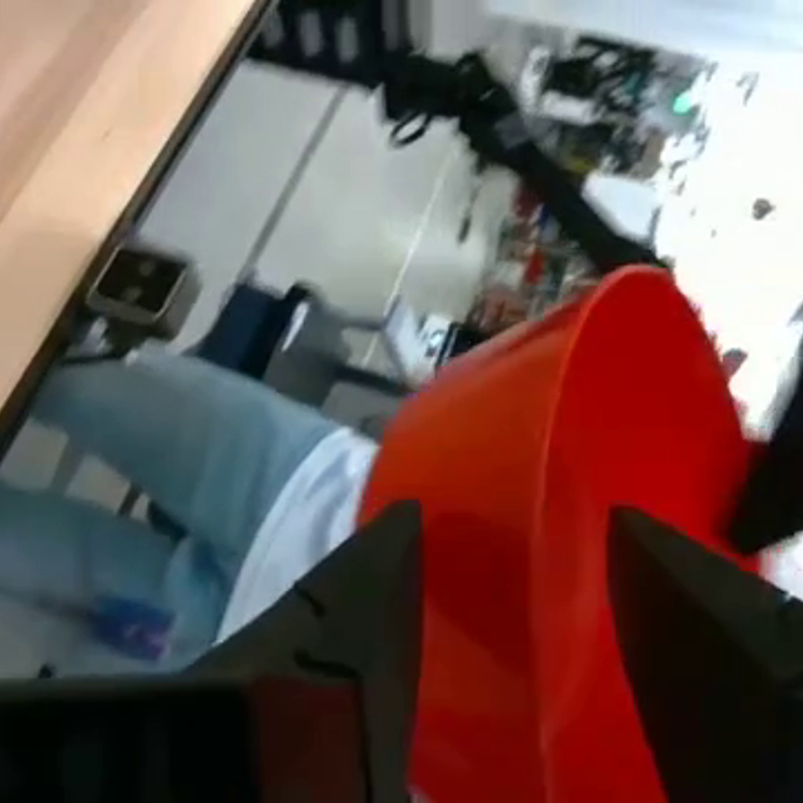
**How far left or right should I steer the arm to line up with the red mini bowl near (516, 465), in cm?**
0.2 centimeters to the left

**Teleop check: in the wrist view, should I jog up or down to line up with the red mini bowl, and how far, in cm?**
1.2 centimeters up

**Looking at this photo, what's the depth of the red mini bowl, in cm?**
10.6 centimeters

